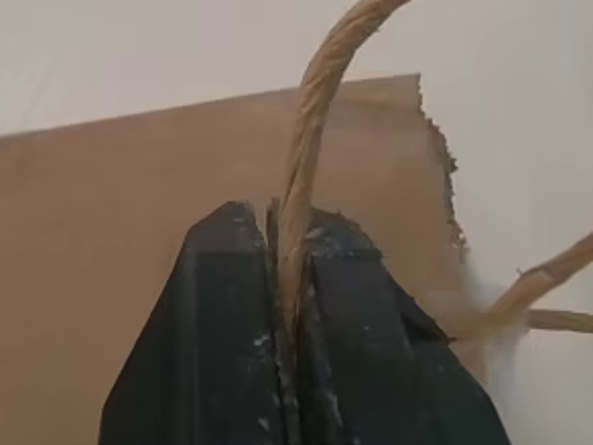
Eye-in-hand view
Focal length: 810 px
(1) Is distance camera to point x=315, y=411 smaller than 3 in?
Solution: Yes.
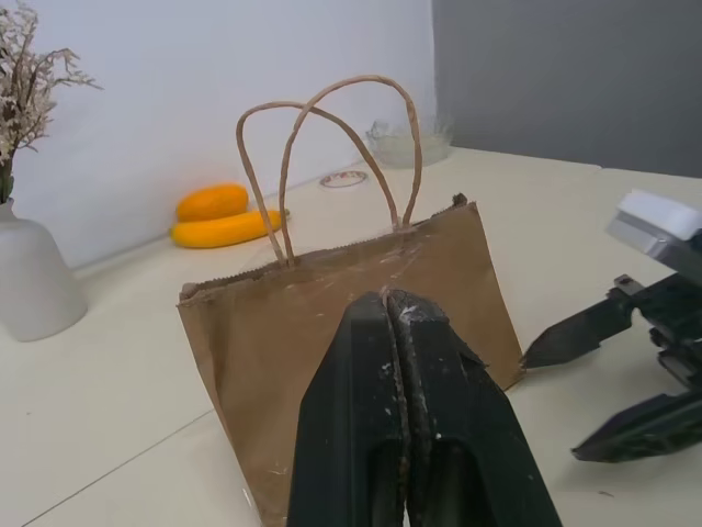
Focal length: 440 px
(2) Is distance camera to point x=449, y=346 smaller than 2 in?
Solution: No.
